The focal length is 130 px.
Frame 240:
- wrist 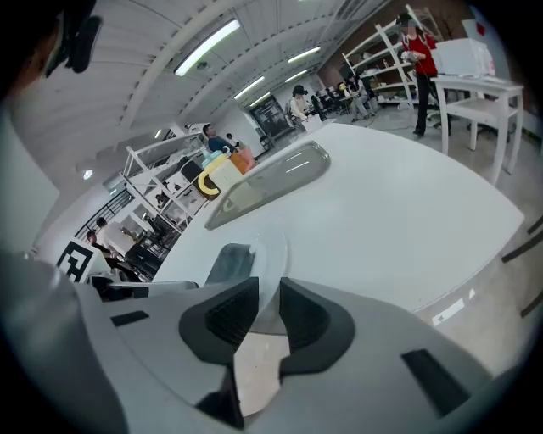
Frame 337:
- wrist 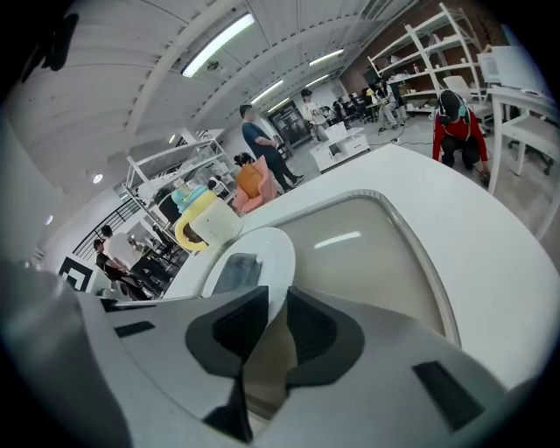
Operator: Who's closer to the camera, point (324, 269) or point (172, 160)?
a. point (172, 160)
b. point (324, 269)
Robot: b.
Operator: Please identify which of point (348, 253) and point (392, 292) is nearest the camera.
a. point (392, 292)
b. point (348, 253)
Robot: a.
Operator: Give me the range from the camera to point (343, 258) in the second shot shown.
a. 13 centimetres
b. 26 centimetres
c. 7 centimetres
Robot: a.
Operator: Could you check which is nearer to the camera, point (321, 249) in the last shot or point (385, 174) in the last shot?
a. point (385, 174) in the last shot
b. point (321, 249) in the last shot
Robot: b.
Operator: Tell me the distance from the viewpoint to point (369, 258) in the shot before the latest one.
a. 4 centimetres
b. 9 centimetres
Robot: b.
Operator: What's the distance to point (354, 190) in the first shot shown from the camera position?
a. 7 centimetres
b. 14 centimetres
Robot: b.
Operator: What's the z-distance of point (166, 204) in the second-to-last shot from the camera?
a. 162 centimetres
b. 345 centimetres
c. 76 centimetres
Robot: a.
